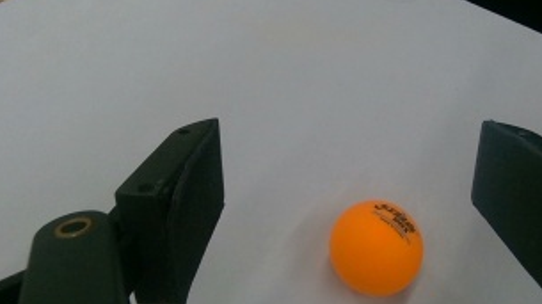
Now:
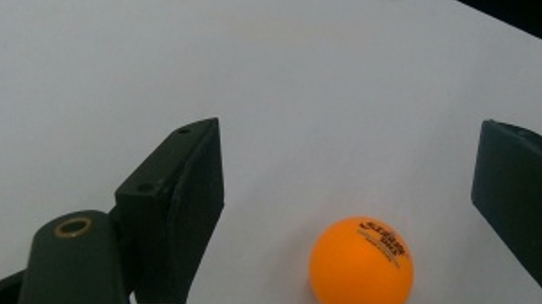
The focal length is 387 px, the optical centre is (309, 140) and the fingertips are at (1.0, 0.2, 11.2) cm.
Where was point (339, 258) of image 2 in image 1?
[356, 236]
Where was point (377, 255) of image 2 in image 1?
[391, 232]
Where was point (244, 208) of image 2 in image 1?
[253, 200]
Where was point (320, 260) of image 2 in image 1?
[339, 239]
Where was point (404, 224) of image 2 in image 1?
[414, 208]
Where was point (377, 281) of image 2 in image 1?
[391, 257]
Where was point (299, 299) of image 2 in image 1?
[319, 275]
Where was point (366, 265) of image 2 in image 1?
[381, 242]
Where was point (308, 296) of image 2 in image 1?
[328, 271]
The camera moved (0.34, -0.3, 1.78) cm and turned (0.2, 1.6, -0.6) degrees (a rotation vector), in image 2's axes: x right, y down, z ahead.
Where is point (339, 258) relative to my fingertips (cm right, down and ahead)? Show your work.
Same point in image 1: (356, 236)
Lens distortion: small
Corrected for the turn = (356, 236) rotated by (-0.2, -1.6, 0.6) degrees = (344, 238)
Parallax in y = 238 - 258 = -20 px
Pixels from centre = 238 - 140 = 98 px
Depth = (focal length * move down - pixels from centre * move ahead) / parallax = (387 * (-0.3) - 98 * 1.78) / (-20) = (-116.1 - 174.44) / (-20) = -290.54 / (-20) = 14.5 cm
Right of the camera = (x - centre x) * depth / focal length = (339 - 309) * 14.5 / 387 = 1.1 cm
Down from the camera = (y - centre y) * depth / focal length = (258 - 140) * 14.5 / 387 = 4.4 cm
Offset = (right, down, depth) - fingertips = (1.1, 4.4, 14.5) - (1.0, 0.2, 11.2) = (0.1, 4.2, 3.3) cm
Between the fingers? no
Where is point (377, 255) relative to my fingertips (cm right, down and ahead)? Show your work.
Same point in image 1: (391, 232)
Lens distortion: small
Corrected for the turn = (391, 232) rotated by (-0.2, -1.6, 0.6) degrees = (379, 234)
Parallax in y = 234 - 255 = -21 px
Pixels from centre = 234 - 140 = 94 px
Depth = (focal length * move down - pixels from centre * move ahead) / parallax = (387 * (-0.3) - 94 * 1.78) / (-21) = (-116.1 - 167.32) / (-21) = -283.42 / (-21) = 13.5 cm
Right of the camera = (x - centre x) * depth / focal length = (377 - 309) * 13.5 / 387 = 2.4 cm
Down from the camera = (y - centre y) * depth / focal length = (255 - 140) * 13.5 / 387 = 4.0 cm
Offset = (right, down, depth) - fingertips = (2.4, 4.0, 13.5) - (1.0, 0.2, 11.2) = (1.4, 3.8, 2.3) cm
Between the fingers? no
